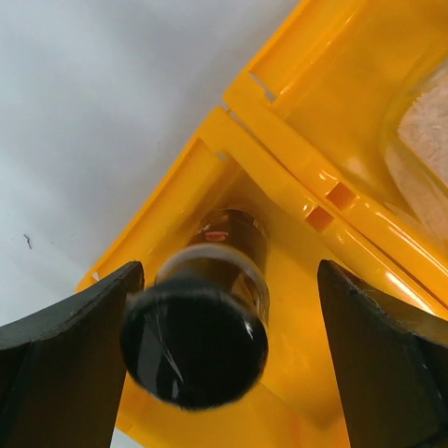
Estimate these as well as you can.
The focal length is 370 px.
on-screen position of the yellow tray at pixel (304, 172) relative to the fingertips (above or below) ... above
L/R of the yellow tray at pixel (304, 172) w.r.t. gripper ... right
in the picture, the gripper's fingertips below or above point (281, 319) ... above
